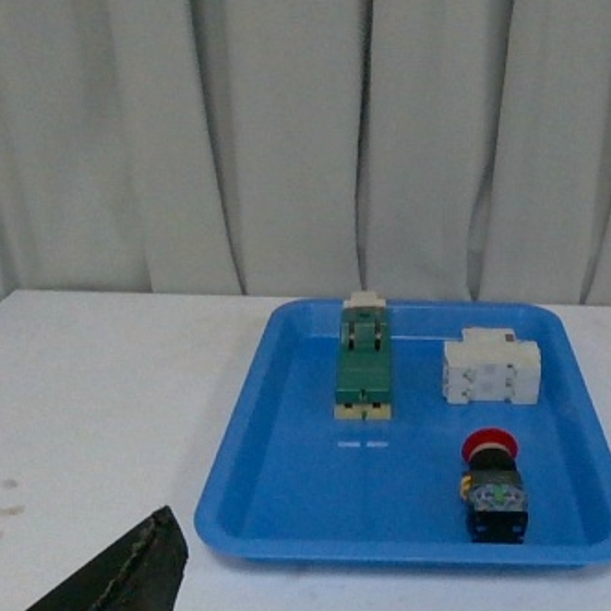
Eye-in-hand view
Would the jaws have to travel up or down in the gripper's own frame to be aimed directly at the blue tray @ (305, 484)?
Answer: down
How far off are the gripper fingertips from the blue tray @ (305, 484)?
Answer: roughly 16.6 in
